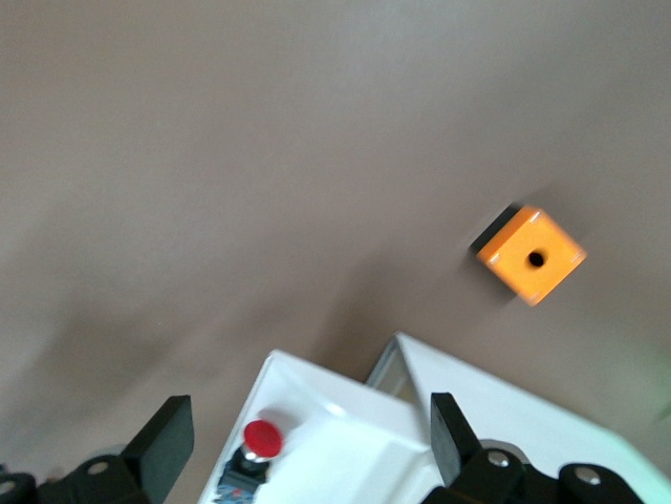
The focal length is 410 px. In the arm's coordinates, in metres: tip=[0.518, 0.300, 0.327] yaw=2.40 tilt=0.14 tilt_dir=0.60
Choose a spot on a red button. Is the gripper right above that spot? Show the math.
Red button: at (262, 436)
Spot straight below the gripper: (334, 233)
Error right in the picture: about -0.060 m
Error up in the picture: about -0.142 m
Picture right, in the arm's axes = (cos(yaw), sin(yaw)) = (cos(2.40), sin(2.40)) = (-0.737, 0.675)
Picture up, in the arm's axes = (-sin(yaw), cos(yaw)) = (-0.675, -0.737)
Move = error right * picture right + error up * picture up = -0.060 * (-0.737, 0.675) + (-0.142) * (-0.675, -0.737) = (0.140, 0.064) m
Goal = tip + move = (0.518, 0.300) + (0.140, 0.064) = (0.658, 0.364) m
Length of the move = sqrt(0.140^2 + 0.064^2) = 0.154 m
Lined up (within 0.02 m)? 0.154 >= 0.02, so no
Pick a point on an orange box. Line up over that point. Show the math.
Orange box: at (529, 252)
Spot straight below the gripper: (334, 233)
Error right in the picture: about 0.209 m
Error up in the picture: about -0.012 m
Picture right, in the arm's axes = (cos(yaw), sin(yaw)) = (cos(2.40), sin(2.40)) = (-0.737, 0.675)
Picture up, in the arm's axes = (-sin(yaw), cos(yaw)) = (-0.675, -0.737)
Move = error right * picture right + error up * picture up = 0.209 * (-0.737, 0.675) + (-0.012) * (-0.675, -0.737) = (-0.146, 0.150) m
Goal = tip + move = (0.518, 0.300) + (-0.146, 0.150) = (0.372, 0.450) m
Length of the move = sqrt((-0.146)^2 + 0.150^2) = 0.209 m
Lined up already (within 0.02 m)? 0.209 >= 0.02, so no
